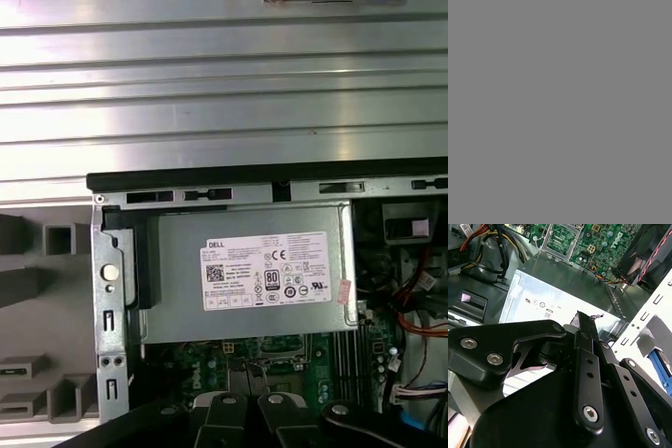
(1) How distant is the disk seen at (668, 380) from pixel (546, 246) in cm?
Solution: 30.7 cm
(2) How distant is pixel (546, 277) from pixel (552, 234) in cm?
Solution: 12.4 cm
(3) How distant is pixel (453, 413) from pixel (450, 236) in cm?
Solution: 34.6 cm
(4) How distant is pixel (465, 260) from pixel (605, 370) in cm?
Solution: 32.2 cm
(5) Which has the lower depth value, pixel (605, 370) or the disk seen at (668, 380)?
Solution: pixel (605, 370)
